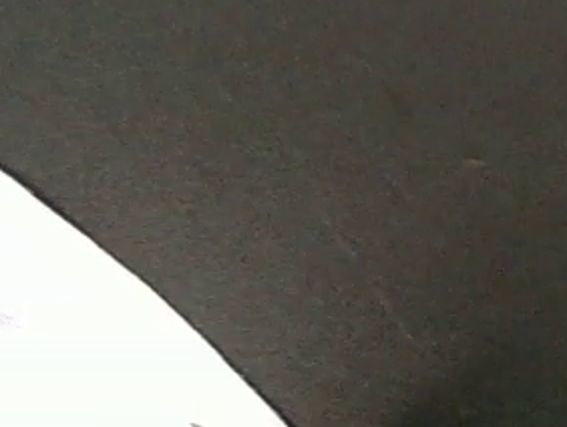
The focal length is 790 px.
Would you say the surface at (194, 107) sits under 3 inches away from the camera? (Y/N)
N
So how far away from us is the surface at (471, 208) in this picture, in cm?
10.6 centimetres
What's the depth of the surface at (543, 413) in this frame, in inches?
3.9 inches
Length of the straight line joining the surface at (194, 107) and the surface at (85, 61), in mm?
18 millimetres
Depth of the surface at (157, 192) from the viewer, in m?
0.115 metres
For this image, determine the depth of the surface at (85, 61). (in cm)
12.0 centimetres
